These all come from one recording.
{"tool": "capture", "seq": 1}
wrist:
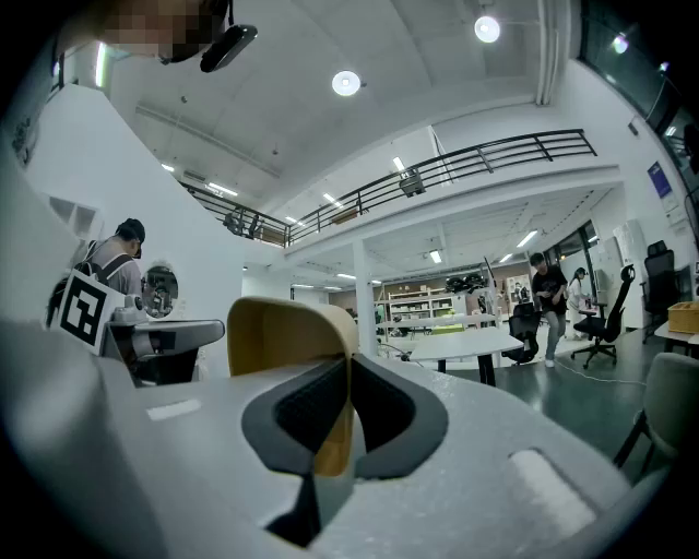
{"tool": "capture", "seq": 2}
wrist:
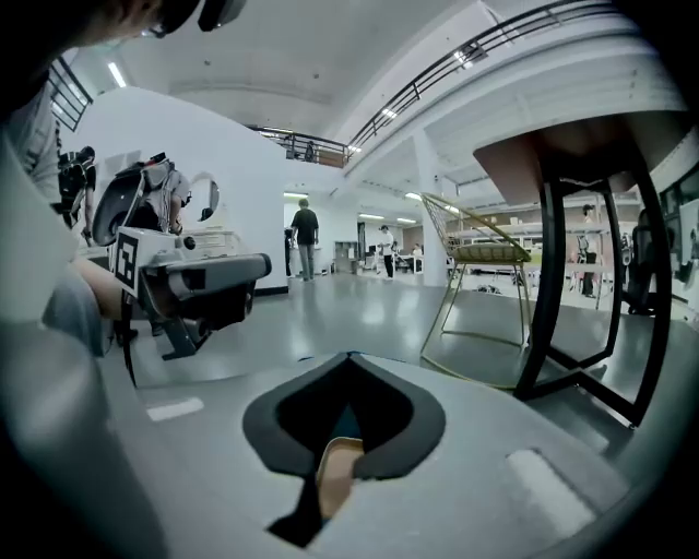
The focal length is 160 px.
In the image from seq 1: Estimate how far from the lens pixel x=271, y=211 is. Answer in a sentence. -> The estimated depth of pixel x=271, y=211 from the camera is 5.04m.
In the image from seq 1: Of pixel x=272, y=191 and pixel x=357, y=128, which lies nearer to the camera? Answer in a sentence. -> When pixel x=272, y=191 and pixel x=357, y=128 are compared by distance to the camera, the closer is pixel x=357, y=128.
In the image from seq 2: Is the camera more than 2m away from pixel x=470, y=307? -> no
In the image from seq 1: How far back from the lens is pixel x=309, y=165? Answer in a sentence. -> Along the camera's viewing axis, pixel x=309, y=165 is 4.04m out.
